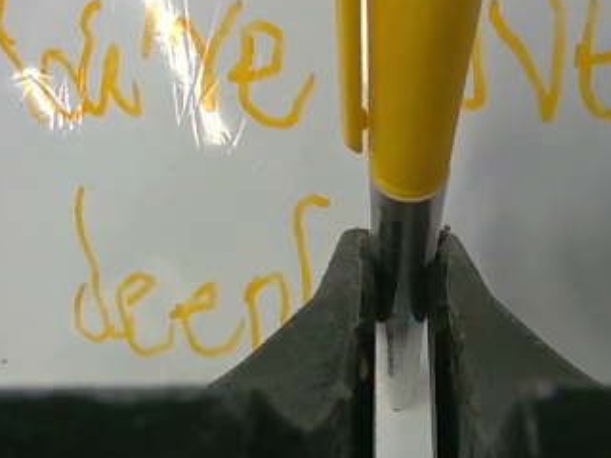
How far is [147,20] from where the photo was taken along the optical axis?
19.9cm

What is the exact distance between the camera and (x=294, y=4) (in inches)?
7.02

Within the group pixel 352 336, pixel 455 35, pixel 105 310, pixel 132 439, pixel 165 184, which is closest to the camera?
pixel 132 439

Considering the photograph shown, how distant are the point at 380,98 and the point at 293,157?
0.122m

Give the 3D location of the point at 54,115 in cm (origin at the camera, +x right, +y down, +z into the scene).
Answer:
(-7.2, -3.3, 22.7)

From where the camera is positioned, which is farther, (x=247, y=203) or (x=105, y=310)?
(x=105, y=310)

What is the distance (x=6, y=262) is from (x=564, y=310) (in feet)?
0.588

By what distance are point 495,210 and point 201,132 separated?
3.22 inches

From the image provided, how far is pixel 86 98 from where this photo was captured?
0.718ft

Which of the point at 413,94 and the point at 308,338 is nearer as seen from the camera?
the point at 413,94

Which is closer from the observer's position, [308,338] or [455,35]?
[455,35]

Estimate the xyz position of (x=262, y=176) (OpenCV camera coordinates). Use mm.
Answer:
(-11, -14, 202)

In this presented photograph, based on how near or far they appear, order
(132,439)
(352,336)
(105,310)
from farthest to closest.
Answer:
1. (105,310)
2. (352,336)
3. (132,439)

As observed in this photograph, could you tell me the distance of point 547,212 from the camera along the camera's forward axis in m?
0.170

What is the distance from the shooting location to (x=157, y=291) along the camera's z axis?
0.773 feet

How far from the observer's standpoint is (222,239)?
21.7cm

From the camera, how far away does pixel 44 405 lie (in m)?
0.037

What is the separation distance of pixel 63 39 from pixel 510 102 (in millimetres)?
126

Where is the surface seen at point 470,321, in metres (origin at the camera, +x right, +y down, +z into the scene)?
(0.022, 0.012, 0.099)

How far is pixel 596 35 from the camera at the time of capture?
149mm

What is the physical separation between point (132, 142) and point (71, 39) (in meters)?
0.033

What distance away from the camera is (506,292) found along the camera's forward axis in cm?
18.3
